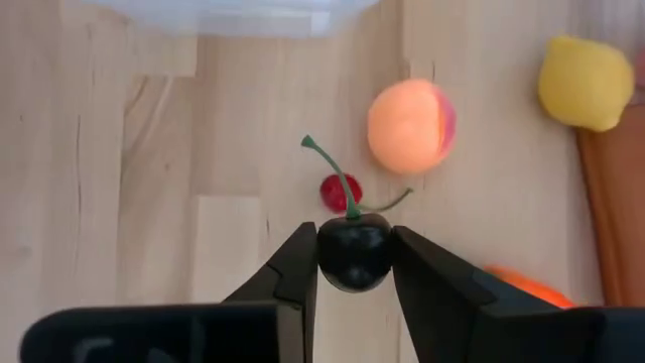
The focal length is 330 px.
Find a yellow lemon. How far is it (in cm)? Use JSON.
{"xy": [584, 82], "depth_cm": 18.6}
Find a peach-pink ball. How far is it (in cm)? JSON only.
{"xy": [412, 127], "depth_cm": 17.7}
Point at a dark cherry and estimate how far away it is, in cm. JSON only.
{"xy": [352, 264], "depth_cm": 10.3}
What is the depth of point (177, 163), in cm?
21.5
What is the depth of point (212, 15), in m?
0.221
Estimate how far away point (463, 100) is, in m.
0.222
